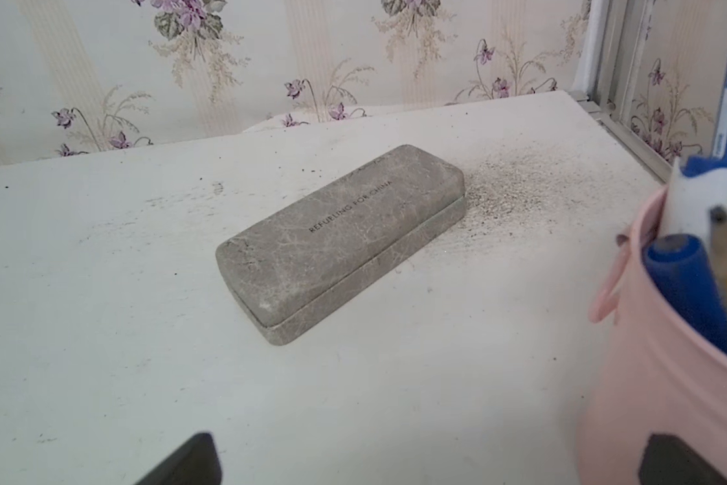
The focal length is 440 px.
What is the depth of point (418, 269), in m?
0.291
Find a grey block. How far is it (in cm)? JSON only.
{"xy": [318, 250], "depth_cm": 26.2}
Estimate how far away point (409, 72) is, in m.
0.508
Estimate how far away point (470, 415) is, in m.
0.212
